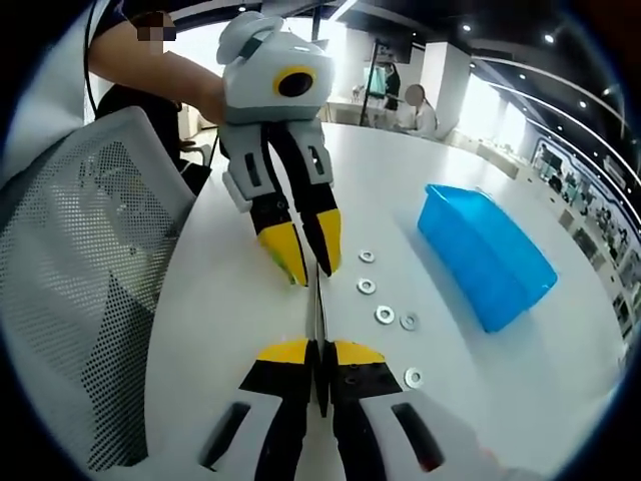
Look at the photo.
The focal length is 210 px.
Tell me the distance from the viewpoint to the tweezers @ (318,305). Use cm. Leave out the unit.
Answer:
15.1
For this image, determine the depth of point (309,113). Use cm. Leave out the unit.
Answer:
14.2
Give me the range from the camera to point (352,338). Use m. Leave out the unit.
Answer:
0.133
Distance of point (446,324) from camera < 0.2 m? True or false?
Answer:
true
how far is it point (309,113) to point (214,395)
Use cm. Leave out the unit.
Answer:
20.5
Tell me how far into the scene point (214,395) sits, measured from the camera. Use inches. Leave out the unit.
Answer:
3.6
